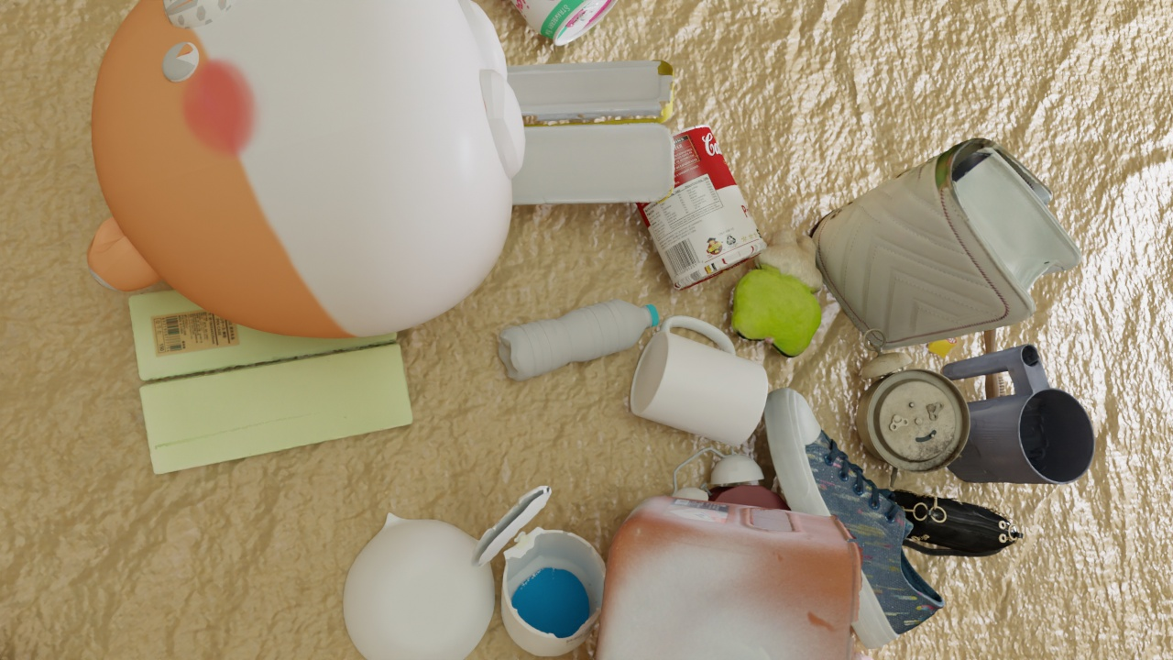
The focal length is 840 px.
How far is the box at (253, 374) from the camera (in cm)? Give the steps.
Edge pixels: (138, 390), (408, 388)
Actual span ~ 20.3 cm
Span in the image = sqrt((408 - 138)**2 + (390 - 388)**2) = 270 px
Distance = focal length * actual span / span in the image = 840 * 20.3 / 270 = 63.2 cm
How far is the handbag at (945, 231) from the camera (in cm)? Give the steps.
Edge pixels: (841, 306), (1052, 197)
Actual span ~ 20.5 cm
Span in the image = sqrt((1052 - 841)**2 + (306 - 197)**2) = 237 px
Distance = focal length * actual span / span in the image = 840 * 20.5 / 237 = 72.7 cm
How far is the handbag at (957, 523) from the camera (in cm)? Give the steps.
Edge pixels: (905, 516), (1022, 537)
Actual span ~ 10.5 cm
Span in the image = sqrt((1022 - 905)**2 + (537 - 516)**2) = 119 px
Distance = focal length * actual span / span in the image = 840 * 10.5 / 119 = 74.1 cm
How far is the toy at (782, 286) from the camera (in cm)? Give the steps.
Edge pixels: (784, 230), (785, 356)
Actual span ~ 11.4 cm
Span in the image = sqrt((785 - 784)**2 + (356 - 230)**2) = 126 px
Distance = focal length * actual span / span in the image = 840 * 11.4 / 126 = 76.0 cm
